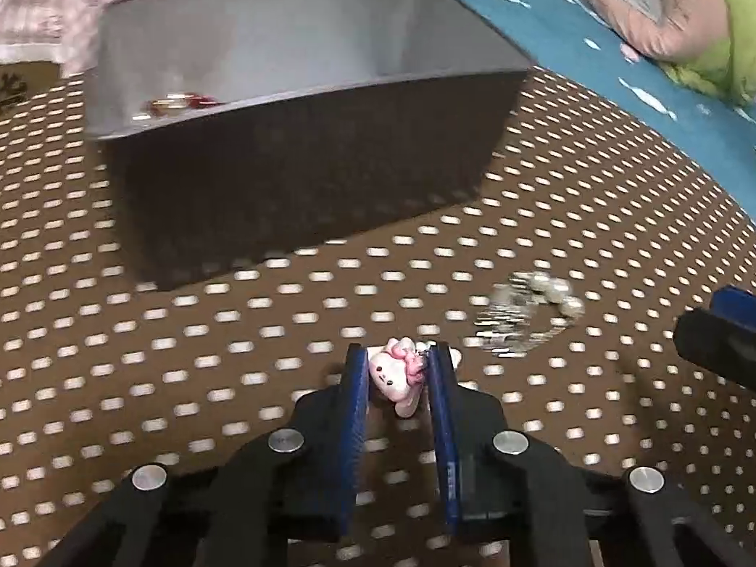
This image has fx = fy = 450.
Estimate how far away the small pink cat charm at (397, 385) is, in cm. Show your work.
Physical size ≈ 2.3 cm
Edge pixels: (397, 339), (397, 414)
Apparent size = 414 - 339 = 75 px
Distance from the camera = focal length × physical size / apparent size = 450 × 2.3 / 75 = 13.8 cm
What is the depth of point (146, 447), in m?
0.109
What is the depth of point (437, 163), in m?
0.162
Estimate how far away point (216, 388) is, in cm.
12.6
